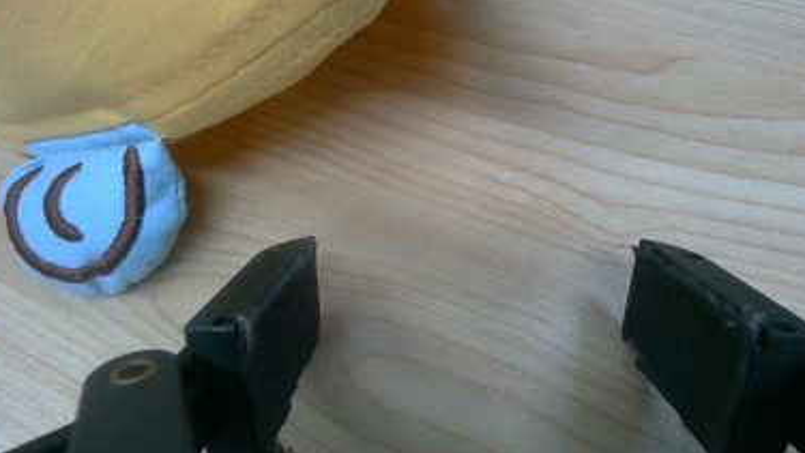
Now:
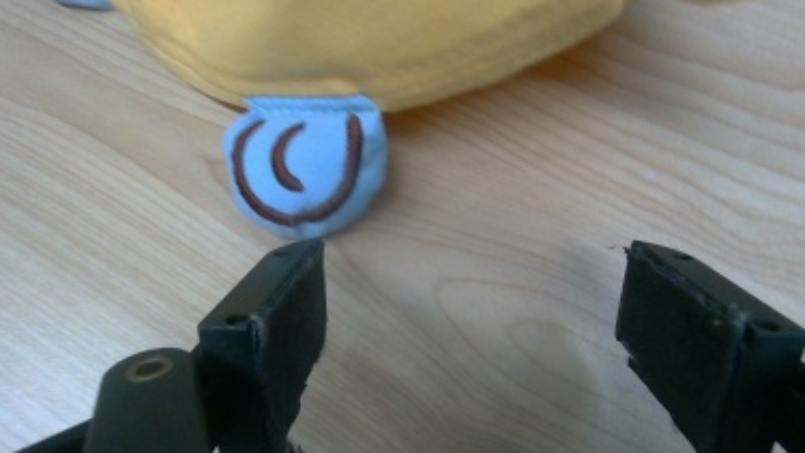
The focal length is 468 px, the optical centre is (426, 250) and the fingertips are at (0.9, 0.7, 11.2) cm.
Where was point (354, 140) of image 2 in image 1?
[131, 175]
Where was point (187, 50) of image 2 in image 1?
out of view
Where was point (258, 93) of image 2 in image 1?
[35, 137]
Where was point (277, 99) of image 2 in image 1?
[57, 141]
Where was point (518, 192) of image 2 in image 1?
[358, 211]
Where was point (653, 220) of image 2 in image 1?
[509, 222]
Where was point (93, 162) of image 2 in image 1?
out of view
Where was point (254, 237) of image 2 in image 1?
[52, 300]
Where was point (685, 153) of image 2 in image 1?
[541, 148]
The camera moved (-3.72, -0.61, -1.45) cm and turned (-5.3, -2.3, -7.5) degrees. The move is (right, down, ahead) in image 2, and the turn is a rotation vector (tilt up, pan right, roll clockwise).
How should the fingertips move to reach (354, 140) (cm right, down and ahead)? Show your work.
Same point in image 1: (131, 175)
Lens distortion: small
Corrected for the turn = (131, 175) rotated by (5.3, 2.3, 7.5) degrees = (165, 95)
Disparity in x = 165 − 354 = -189 px
Pixels from centre = 165 − 426 = -261 px
Depth = (focal length × move right − pixels from centre × move ahead) / disparity = (468 × (-3.72) − (-261) × (-1.45)) / (-189) = (-1740.96 − 378.45) / (-189) = -2119.41 / (-189) = 11.2 cm
Right of the camera = (x − centre x) × depth / focal length = (354 − 426) × 11.2 / 468 = -1.7 cm
Down from the camera = (y − centre y) × depth / focal length = (140 − 250) × 11.2 / 468 = -2.6 cm
Offset = (right, down, depth) − fingertips = (-1.7, -2.6, 11.2) − (0.9, 0.7, 11.2) = (-2.6, -3.3, 0.0) cm
Would closing now pinch that exact spot? no
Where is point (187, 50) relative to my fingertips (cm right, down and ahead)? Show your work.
Same point in image 1: out of view, so can't triangulate
Estimated depth ≈ 11.8 cm
Right of the camera = (x − centre x) × depth / focal length = (187 − 426) × 11.8 / 468 = -6.0 cm
Down from the camera = (y − centre y) × depth / focal length = (50 − 250) × 11.8 / 468 = -5.0 cm
Offset = (right, down, depth) − fingertips = (-6.0, -5.0, 11.8) − (0.9, 0.7, 11.2) = (-6.9, -5.7, 0.6) cm
Would closing now pinch that exact spot? no
